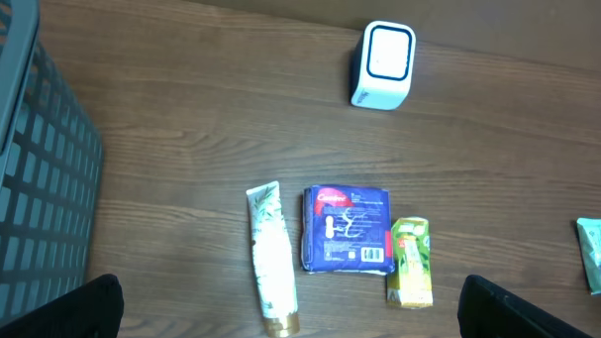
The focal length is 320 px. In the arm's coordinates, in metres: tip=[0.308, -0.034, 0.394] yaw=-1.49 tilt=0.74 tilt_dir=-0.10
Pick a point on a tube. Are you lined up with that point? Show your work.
Tube: pixel (269, 234)
Going straight down, the gripper lands at: (238, 272)
Offset right in the picture ≈ 0.038 m
Offset up in the picture ≈ 0.053 m
Picture right, in the arm's axes = (cos(yaw), sin(yaw)) = (cos(-1.49), sin(-1.49)) = (0.081, -0.997)
Picture up, in the arm's axes = (-sin(yaw), cos(yaw)) = (0.997, 0.081)
Move = offset right · picture right + offset up · picture up = 0.038 · (0.081, -0.997) + 0.053 · (0.997, 0.081) = (0.056, -0.034) m
New position = tip + move = (0.308, -0.034) + (0.056, -0.034) = (0.364, -0.068) m
Length of the move = √(0.056² + (-0.034)²) = 0.066 m
Lined up (within 0.02 m)? 0.066 ≥ 0.02, so no
